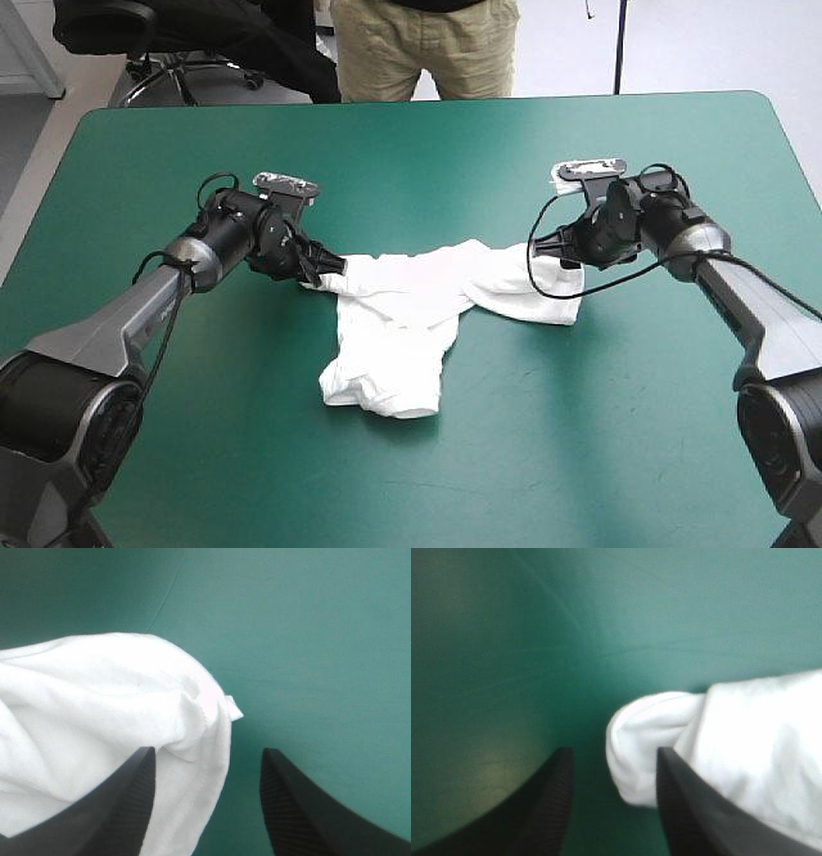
Along the gripper's pointing direction, how far is the fingertip plane from the T-shirt at pixel [96, 709], in centimetres? Answer in a sentence.
Answer: The along-axis distance from the fingertips to the T-shirt at pixel [96, 709] works out to 2.3 cm.
Need the left-right offset of the T-shirt at pixel [96, 709] wrt the fingertips. Report lengths in centimetres. Answer in a sentence.
Answer: To be in line with the T-shirt at pixel [96, 709], the fingertips should slide 4.9 cm left.
